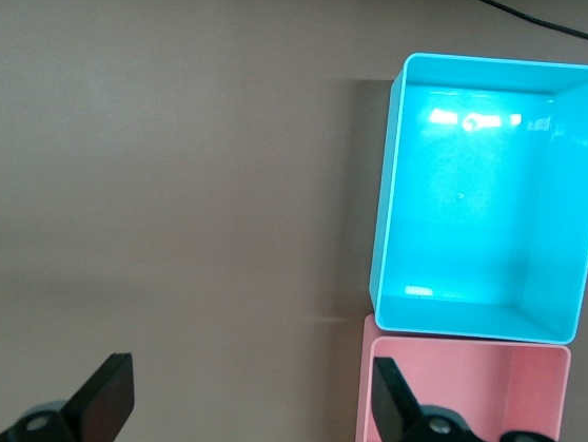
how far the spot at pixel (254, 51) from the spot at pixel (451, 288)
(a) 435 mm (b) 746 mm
(a) 435 mm
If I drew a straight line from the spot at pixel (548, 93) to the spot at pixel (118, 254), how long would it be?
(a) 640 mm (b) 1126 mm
(a) 640 mm
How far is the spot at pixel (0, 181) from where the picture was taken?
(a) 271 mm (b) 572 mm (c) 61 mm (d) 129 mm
(b) 572 mm
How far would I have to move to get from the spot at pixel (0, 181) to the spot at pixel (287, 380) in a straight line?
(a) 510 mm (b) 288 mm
(a) 510 mm
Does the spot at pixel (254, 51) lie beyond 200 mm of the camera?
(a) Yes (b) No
(a) Yes
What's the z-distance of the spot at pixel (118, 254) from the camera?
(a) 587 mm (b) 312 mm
(a) 587 mm
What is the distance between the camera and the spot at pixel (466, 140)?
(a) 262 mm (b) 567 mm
(b) 567 mm
